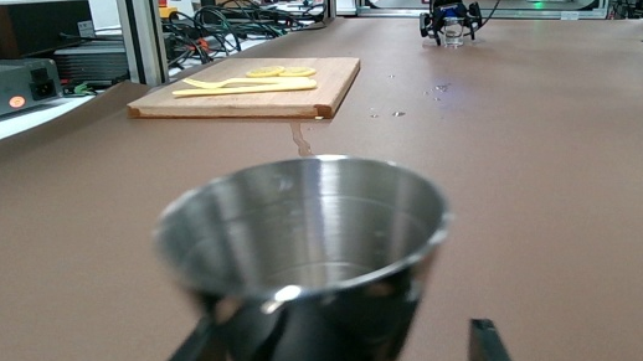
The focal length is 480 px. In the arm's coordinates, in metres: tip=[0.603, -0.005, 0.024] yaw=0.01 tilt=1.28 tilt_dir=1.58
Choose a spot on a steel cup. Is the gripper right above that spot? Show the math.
Steel cup: at (303, 258)
Where the gripper would land: (349, 333)
Gap right in the image ≈ -0.015 m
Gap up in the image ≈ 0.008 m
Image right, in the arm's axes = (cos(yaw), sin(yaw)) = (cos(0.01), sin(0.01)) = (1.000, 0.010)
Image up, in the arm's axes = (-sin(yaw), cos(yaw)) = (-0.010, 1.000)
Move = gap right * image right + gap up * image up = -0.015 * (1.000, 0.010) + 0.008 * (-0.010, 1.000) = (-0.015, 0.008) m
New position = tip + move = (0.603, -0.005) + (-0.015, 0.008) = (0.588, 0.003) m
Length of the move = sqrt((-0.015)^2 + 0.008^2) = 0.017 m
Lined up (within 0.02 m)? 0.017 < 0.02, so yes
